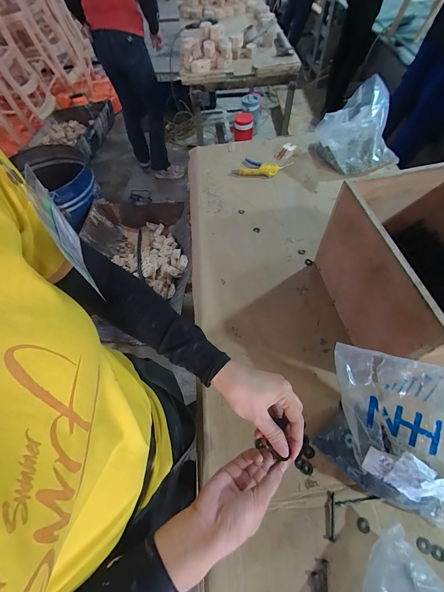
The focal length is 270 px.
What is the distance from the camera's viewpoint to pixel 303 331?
0.591 meters

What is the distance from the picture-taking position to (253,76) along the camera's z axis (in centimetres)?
129.8

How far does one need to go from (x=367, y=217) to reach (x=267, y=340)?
11.96 inches

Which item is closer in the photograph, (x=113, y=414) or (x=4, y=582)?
(x=4, y=582)

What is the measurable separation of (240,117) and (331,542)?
2.428 metres

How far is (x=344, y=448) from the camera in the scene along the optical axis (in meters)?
0.444

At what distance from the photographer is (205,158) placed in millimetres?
940

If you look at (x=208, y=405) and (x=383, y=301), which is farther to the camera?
(x=208, y=405)

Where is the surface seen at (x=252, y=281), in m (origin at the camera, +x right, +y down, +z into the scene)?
(0.077, -0.035, 0.664)

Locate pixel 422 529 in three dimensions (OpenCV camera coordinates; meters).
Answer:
(0.315, 0.367, 0.416)

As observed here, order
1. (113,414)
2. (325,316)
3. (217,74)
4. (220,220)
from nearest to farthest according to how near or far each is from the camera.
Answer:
(113,414) → (325,316) → (220,220) → (217,74)

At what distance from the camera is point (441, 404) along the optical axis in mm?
370

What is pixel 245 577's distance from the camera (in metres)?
0.392

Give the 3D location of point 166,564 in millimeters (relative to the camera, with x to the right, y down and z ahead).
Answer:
(-54, 264, 261)

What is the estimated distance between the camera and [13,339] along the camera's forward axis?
0.164 metres

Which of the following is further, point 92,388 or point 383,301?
point 383,301

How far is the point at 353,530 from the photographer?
42.0cm

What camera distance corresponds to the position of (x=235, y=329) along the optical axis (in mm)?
597

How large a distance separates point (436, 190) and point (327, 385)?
453 millimetres

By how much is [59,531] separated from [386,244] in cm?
48.9

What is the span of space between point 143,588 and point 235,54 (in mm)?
1986

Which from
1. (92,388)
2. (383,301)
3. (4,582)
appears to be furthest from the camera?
(383,301)

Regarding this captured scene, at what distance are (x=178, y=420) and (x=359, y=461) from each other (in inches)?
11.33
